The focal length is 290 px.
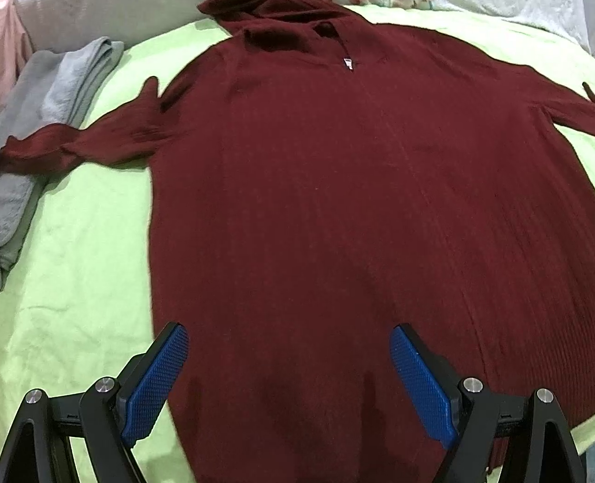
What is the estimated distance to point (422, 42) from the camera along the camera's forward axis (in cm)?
32.0

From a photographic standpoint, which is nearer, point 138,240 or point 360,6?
point 138,240

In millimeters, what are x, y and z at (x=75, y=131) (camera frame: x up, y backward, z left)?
(161, -296, 317)

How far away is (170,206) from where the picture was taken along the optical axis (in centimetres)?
21.6

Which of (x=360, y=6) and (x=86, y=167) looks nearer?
(x=86, y=167)

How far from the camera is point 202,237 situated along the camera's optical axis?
0.200 meters

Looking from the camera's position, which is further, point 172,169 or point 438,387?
point 172,169

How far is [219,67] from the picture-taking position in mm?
303

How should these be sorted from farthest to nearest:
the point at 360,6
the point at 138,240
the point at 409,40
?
the point at 360,6
the point at 409,40
the point at 138,240

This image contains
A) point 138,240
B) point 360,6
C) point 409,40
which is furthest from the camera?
point 360,6

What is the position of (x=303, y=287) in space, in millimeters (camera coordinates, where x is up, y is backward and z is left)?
(-29, -179, -4)

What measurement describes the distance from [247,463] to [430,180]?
0.240 metres

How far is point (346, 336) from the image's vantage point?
16.3cm

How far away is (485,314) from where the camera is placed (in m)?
0.155

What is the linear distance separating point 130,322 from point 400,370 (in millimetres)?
183

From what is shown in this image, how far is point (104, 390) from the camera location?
61 mm

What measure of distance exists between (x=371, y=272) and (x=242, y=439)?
131 millimetres

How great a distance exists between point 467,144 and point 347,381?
235mm

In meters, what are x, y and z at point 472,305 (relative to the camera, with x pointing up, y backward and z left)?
(-0.041, -0.160, -0.116)

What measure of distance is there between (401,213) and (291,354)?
12.4 cm

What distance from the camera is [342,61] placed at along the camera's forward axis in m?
0.311

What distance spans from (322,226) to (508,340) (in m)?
0.155

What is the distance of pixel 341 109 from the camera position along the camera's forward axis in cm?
26.0
